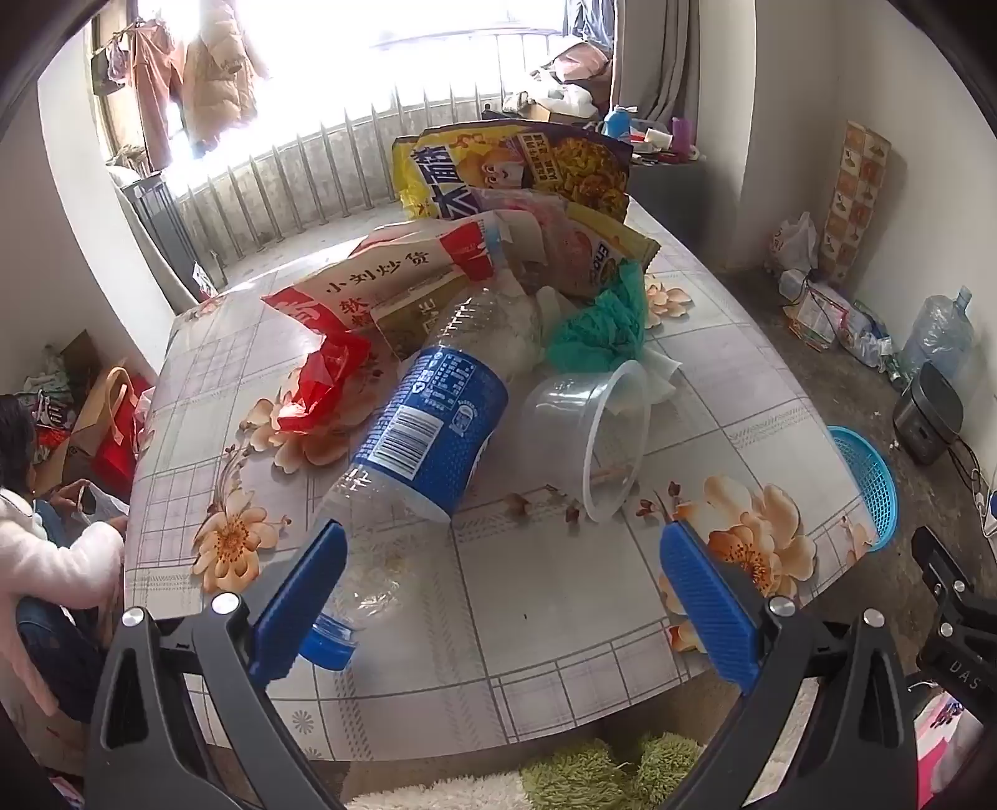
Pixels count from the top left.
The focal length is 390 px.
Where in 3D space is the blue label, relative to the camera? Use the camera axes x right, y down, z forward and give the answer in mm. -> (-36, 5, 199)
